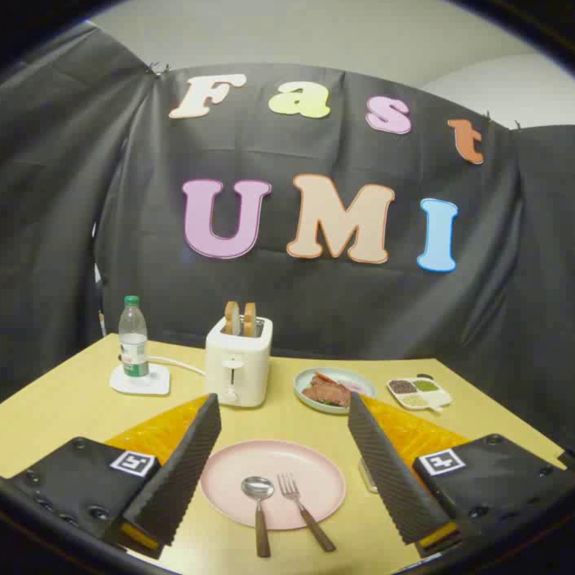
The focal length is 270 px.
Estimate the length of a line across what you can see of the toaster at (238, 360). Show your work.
Actual size ~ 12.4 cm
Endpoints: (205, 357), (269, 364)
Size in pixels = sqrt((269 - 205)**2 + (364 - 357)**2) = 64 px
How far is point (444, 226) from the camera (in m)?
0.849
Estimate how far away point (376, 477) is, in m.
0.083
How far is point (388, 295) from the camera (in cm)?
90.1
